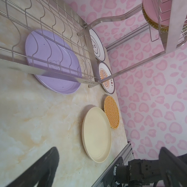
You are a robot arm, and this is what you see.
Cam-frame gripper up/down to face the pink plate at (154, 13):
up
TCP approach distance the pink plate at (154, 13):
31.0 cm
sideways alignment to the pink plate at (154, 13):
right 14.3 cm
